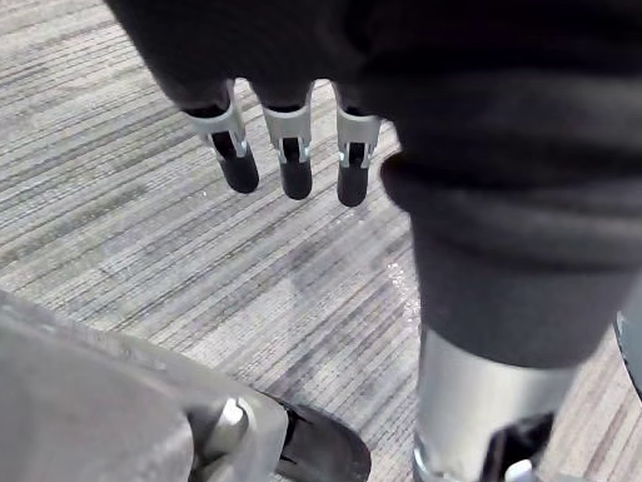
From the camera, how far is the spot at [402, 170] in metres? 0.060
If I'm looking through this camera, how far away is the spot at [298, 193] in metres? 0.179
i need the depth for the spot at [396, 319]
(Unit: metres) 0.485
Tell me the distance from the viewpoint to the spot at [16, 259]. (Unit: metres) 0.402
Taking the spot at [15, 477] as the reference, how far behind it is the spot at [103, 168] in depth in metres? 0.355
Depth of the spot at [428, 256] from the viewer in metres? 0.062
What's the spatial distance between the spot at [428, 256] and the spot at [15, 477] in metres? 0.116
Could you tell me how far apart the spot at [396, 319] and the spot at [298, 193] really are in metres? 0.348
